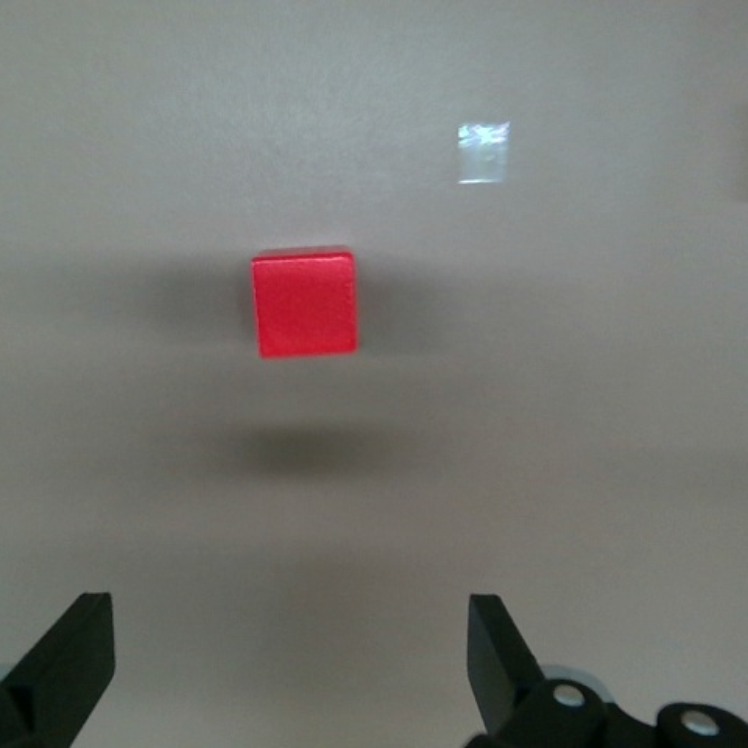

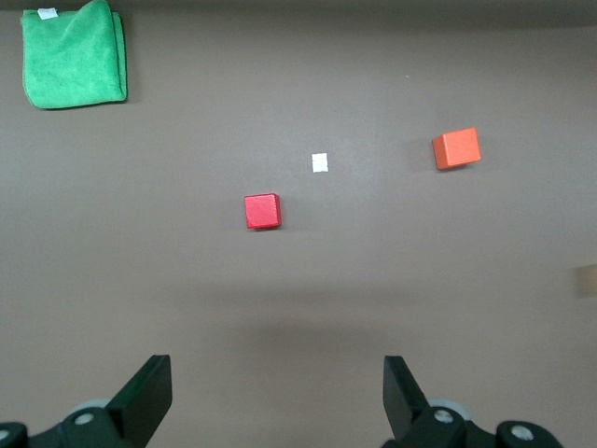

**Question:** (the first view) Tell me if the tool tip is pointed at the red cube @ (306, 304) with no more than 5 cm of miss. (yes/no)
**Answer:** No

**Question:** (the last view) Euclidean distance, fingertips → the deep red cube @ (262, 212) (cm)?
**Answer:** 40.0

